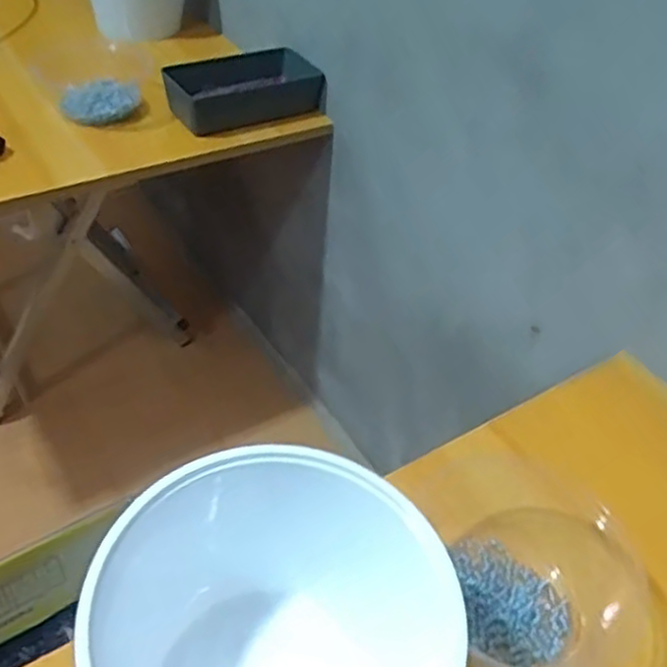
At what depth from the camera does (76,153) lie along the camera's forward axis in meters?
0.90

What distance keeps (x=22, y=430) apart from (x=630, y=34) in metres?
1.00

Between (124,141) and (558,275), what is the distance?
532 millimetres

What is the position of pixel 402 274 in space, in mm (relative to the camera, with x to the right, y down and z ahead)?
(88, -75, 918)

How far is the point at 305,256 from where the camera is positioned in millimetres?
1171

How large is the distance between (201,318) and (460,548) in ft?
2.90

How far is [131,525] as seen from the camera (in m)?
0.35

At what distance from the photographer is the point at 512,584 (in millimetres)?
464

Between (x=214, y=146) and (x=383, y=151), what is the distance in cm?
20.0

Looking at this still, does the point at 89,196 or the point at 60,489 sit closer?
the point at 89,196

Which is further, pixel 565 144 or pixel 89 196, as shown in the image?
pixel 89 196

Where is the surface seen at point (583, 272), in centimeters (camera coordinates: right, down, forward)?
(22.3, -5.5, 64.9)

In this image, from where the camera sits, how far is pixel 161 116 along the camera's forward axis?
86.3 cm

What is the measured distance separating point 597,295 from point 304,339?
700 millimetres

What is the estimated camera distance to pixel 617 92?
0.57 meters

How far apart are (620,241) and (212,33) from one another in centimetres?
73.6

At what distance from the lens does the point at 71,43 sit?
0.96 meters

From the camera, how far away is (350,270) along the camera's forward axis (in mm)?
1014

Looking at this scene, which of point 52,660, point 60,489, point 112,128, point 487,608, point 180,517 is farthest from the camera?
point 60,489

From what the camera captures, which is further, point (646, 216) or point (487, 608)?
point (646, 216)

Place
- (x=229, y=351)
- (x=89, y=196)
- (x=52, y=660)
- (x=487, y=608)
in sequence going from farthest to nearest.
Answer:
(x=229, y=351) > (x=89, y=196) > (x=487, y=608) > (x=52, y=660)

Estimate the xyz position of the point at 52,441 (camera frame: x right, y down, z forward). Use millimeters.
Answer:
(-437, 167, 1126)

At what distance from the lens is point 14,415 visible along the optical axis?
1140mm
